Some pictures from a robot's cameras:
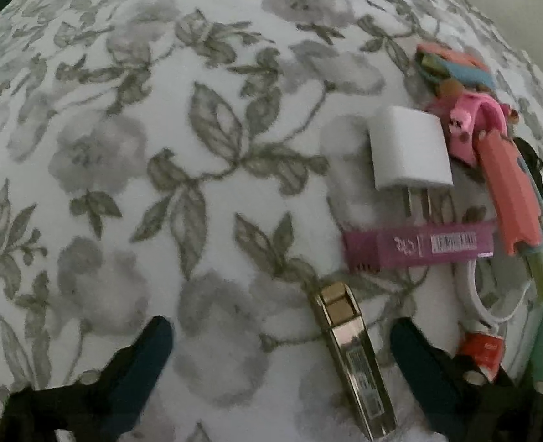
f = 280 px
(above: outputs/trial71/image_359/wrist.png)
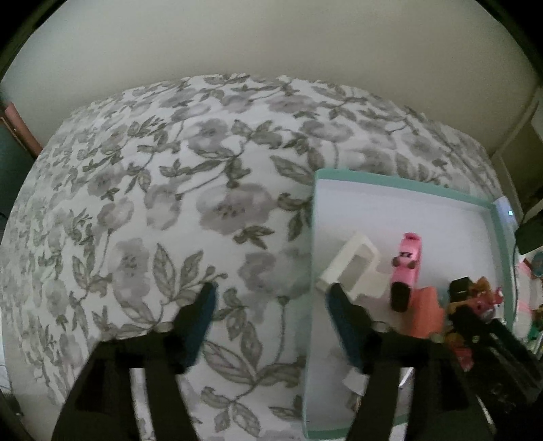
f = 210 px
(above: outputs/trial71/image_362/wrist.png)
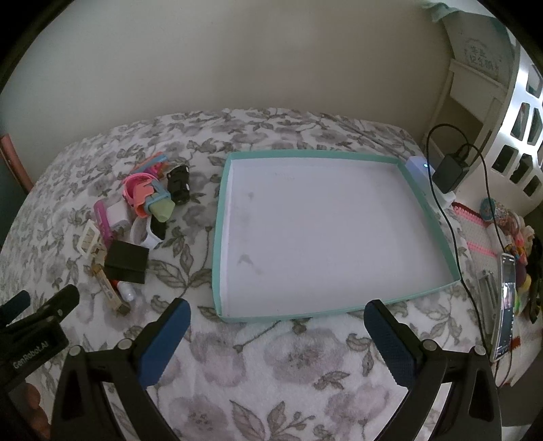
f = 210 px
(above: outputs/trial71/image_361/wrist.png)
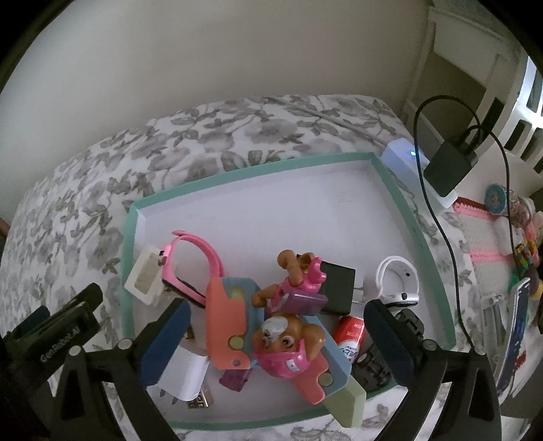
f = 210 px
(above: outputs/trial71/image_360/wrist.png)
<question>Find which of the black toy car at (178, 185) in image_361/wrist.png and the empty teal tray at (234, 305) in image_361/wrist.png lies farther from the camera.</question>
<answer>black toy car</answer>
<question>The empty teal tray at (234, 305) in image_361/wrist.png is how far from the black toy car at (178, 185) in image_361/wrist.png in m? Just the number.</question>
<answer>0.183</answer>
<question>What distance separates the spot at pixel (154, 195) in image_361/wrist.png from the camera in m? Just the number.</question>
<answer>0.227</answer>
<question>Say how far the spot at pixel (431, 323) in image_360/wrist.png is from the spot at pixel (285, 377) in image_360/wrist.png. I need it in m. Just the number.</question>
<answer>0.163</answer>
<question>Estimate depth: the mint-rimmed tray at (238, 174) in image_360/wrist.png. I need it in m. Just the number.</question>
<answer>0.214</answer>
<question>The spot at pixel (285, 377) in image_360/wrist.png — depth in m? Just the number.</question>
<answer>0.104</answer>
